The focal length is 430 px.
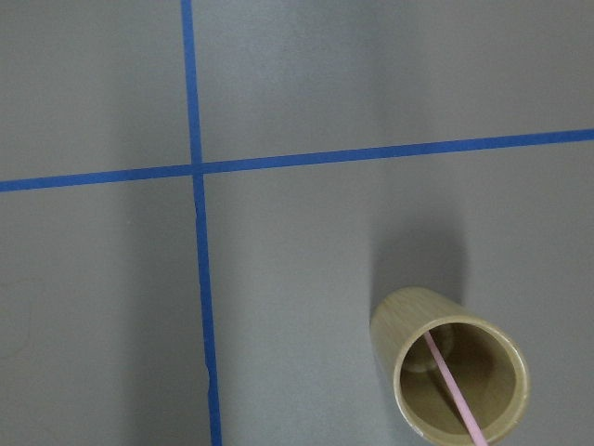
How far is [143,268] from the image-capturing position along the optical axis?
0.395 metres

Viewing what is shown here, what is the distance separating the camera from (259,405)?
0.389 metres

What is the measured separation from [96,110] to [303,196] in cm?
20.7

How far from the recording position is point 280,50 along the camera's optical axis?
39.0 centimetres

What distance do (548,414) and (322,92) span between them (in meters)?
0.350

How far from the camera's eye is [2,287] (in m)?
0.401

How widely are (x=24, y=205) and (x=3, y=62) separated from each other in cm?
13.7

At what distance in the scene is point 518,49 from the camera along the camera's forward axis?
0.380 m

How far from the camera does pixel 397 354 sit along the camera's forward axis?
0.861ft

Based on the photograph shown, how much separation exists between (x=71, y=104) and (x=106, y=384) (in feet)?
0.857

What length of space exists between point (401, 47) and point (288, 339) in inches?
11.09

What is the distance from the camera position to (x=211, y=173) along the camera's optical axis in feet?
1.287

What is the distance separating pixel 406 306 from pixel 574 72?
262mm

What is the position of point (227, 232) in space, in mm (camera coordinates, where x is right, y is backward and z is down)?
(-64, -392, 10)

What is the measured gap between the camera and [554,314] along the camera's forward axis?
0.377 m

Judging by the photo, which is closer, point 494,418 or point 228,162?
point 494,418

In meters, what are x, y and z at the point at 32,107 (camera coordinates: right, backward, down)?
(-0.249, -0.400, -0.107)

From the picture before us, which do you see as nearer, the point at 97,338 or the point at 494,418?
the point at 494,418

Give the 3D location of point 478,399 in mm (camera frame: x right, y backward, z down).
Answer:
(123, -292, 121)

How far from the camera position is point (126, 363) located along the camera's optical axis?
0.395 meters

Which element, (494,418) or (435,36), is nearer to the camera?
(494,418)
